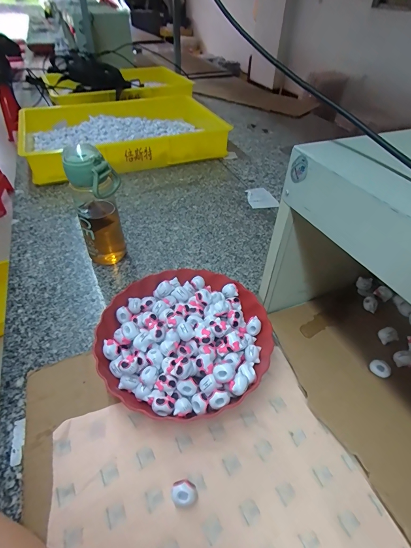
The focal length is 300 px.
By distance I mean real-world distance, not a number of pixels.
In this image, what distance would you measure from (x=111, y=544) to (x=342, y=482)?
0.250 metres

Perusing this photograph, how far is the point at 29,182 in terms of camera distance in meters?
0.800

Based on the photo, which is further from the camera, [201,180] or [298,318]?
[201,180]

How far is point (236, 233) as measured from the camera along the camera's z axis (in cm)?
67.5

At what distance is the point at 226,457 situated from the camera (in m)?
0.353

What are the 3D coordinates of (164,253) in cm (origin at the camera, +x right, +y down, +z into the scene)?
(-8.4, -4.2, 61.9)

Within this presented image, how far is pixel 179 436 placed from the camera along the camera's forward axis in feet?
1.203

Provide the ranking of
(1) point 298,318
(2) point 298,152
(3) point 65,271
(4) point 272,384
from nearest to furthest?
(2) point 298,152 → (4) point 272,384 → (1) point 298,318 → (3) point 65,271

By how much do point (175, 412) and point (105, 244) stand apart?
13.41 inches

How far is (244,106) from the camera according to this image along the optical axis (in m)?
1.335

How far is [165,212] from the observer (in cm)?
72.8

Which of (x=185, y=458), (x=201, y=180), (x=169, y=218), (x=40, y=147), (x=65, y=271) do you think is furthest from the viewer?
(x=40, y=147)

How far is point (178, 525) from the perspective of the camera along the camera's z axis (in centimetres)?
30.6

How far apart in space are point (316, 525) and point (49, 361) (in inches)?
15.20

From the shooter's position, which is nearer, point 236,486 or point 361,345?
point 236,486

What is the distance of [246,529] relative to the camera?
12.02 inches

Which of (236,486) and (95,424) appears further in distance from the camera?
(95,424)

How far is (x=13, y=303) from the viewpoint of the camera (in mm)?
512

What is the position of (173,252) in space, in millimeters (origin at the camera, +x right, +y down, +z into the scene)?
(-65, -44, 621)

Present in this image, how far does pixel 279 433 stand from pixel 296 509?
0.075 meters

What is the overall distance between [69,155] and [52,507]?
44.4 cm

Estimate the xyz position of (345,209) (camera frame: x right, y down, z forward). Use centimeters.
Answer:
(12.8, -5.9, 27.6)

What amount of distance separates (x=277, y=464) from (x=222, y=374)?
0.386 ft
